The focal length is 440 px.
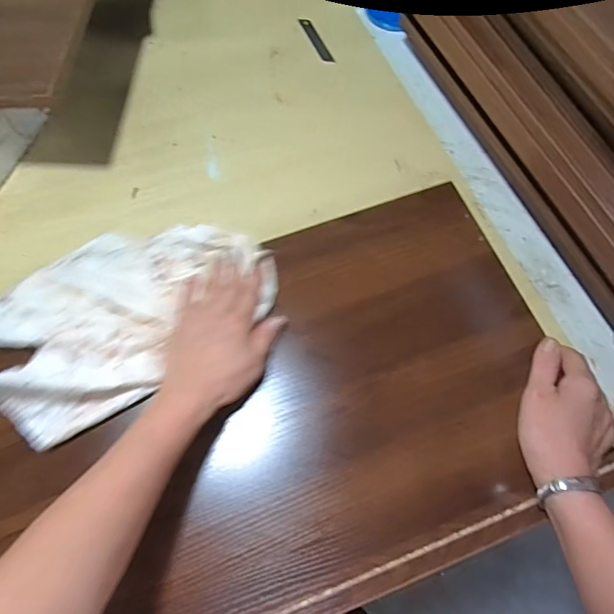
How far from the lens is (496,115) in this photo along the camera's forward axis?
50.1 centimetres

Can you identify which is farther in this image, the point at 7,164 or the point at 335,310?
the point at 7,164

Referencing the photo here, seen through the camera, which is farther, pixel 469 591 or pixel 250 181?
pixel 469 591

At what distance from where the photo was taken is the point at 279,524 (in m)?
0.38

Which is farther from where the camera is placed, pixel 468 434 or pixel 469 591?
pixel 469 591

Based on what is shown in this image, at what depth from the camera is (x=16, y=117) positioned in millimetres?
561

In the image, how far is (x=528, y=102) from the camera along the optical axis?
463 millimetres

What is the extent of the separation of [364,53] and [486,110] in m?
0.24

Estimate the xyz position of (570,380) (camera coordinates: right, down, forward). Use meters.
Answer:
(0.232, 0.065, 0.382)

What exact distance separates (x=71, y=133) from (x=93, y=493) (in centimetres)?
51.2

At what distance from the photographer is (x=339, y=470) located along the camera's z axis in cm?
39.9

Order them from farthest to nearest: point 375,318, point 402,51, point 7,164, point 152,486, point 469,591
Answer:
1. point 469,591
2. point 402,51
3. point 7,164
4. point 375,318
5. point 152,486

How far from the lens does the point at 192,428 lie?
1.185 feet

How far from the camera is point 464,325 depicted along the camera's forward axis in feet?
1.45

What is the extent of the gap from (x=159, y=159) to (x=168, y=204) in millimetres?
70

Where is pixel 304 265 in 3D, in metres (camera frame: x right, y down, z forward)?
(-0.003, -0.045, 0.469)

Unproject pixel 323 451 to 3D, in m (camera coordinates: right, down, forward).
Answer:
(0.016, 0.135, 0.406)

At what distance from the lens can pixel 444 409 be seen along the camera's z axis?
1.358 ft

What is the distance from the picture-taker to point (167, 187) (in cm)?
57.2

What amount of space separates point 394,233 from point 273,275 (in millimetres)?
141

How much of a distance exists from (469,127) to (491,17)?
165 mm

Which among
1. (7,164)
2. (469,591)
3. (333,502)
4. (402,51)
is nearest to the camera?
(333,502)

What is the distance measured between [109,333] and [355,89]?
48.2 centimetres
